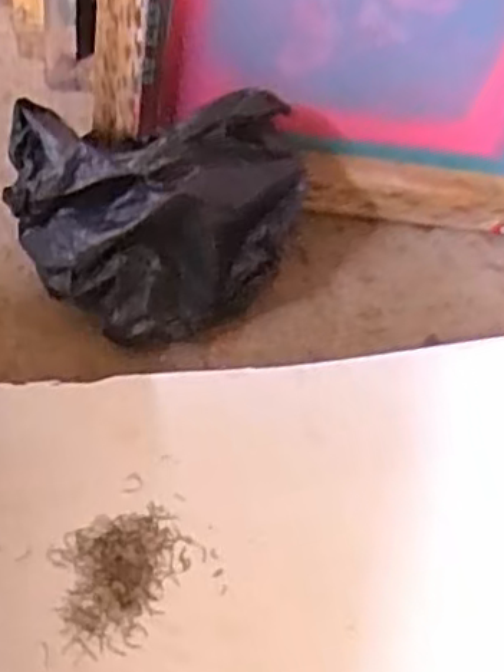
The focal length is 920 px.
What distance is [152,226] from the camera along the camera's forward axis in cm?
61.8

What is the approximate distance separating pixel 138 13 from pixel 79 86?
17.0 cm

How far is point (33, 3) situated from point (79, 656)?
0.504 meters

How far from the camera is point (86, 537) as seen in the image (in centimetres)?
57.7

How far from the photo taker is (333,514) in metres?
0.616

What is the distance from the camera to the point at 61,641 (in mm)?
545

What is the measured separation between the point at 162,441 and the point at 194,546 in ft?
0.238

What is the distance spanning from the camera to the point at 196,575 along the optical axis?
584 millimetres

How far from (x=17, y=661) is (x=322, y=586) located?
193mm

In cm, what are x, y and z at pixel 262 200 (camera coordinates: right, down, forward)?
(0.5, -9.3, 63.2)

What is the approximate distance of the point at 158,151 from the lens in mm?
590

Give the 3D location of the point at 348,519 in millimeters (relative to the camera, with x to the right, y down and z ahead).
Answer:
(60, 119, 615)

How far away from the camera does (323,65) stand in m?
0.690

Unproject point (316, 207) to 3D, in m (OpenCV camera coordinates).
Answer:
(0.048, -0.101, 0.727)

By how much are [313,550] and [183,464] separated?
100 millimetres

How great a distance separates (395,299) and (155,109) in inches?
9.27

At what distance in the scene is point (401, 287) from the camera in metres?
0.725

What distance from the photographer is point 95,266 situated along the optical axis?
629 mm
